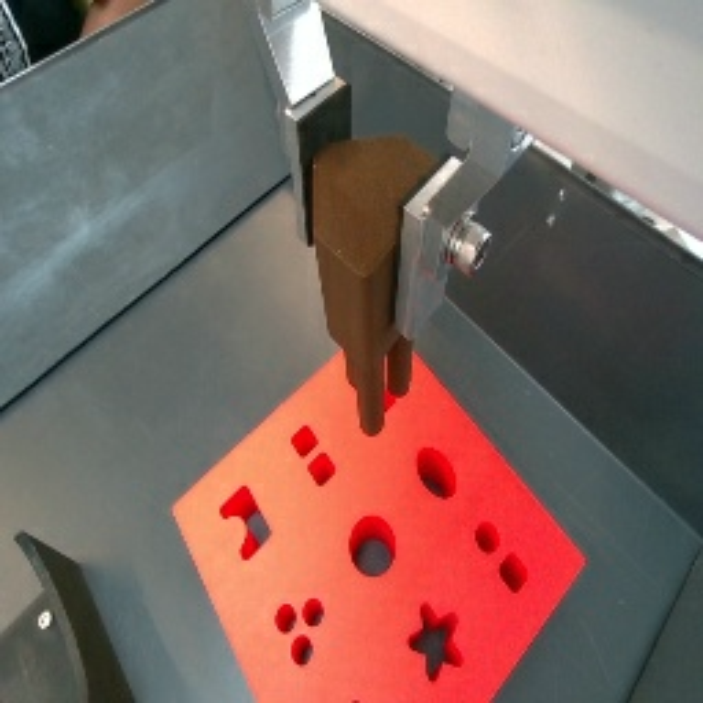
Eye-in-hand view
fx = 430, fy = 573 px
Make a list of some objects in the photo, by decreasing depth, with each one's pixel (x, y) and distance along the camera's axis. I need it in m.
- black curved bracket: [59, 649], 0.346 m
- red board with holes: [410, 561], 0.321 m

